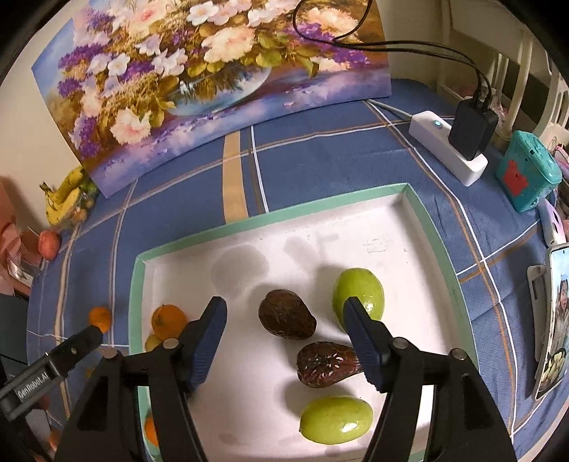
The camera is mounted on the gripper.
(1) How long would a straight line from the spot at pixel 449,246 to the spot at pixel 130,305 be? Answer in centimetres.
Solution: ~32.3 centimetres
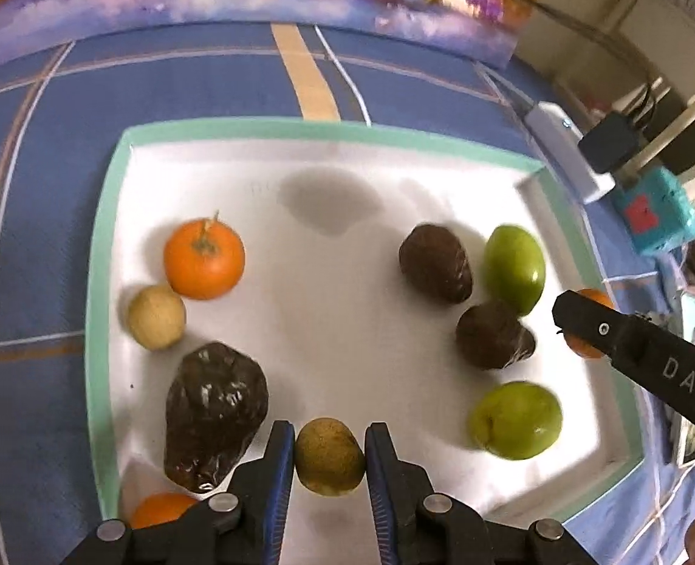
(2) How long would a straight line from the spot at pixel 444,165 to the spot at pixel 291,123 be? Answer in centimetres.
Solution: ~10.9 centimetres
